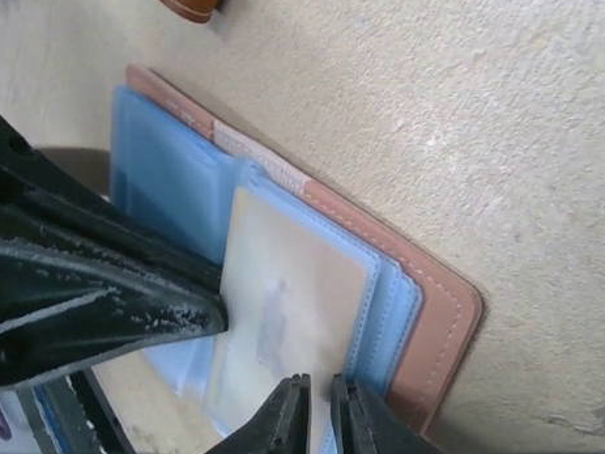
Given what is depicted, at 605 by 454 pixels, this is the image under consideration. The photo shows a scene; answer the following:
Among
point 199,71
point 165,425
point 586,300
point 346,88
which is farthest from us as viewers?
point 165,425

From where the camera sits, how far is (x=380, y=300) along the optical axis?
0.465ft

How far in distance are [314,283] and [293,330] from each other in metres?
0.018

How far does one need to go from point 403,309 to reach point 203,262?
7.8cm

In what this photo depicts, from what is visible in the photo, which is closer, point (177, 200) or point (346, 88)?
point (346, 88)

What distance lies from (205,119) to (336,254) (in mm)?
71

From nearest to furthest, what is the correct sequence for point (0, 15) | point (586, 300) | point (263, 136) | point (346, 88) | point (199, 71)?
1. point (586, 300)
2. point (346, 88)
3. point (263, 136)
4. point (199, 71)
5. point (0, 15)

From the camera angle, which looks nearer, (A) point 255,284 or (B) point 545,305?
(B) point 545,305

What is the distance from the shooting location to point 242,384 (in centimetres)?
19.1

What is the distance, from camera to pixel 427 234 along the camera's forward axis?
13.1 cm

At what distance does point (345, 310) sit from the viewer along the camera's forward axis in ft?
0.492

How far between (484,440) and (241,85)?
0.121 m

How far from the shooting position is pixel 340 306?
0.496ft

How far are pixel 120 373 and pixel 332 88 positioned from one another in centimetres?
21.1

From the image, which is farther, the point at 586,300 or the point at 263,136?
the point at 263,136

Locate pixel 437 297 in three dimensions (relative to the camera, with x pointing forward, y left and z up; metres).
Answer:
(0.131, -0.032, -0.017)

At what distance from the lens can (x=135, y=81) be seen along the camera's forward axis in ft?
0.728

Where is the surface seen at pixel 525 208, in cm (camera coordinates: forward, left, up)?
(11.2, -4.5, 0.4)

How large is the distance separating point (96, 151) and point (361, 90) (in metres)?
0.150

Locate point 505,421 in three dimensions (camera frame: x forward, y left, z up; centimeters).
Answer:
(12.2, -4.5, -4.4)

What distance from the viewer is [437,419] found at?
0.137 m

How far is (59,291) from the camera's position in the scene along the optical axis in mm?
174

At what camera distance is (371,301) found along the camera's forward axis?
0.144 metres
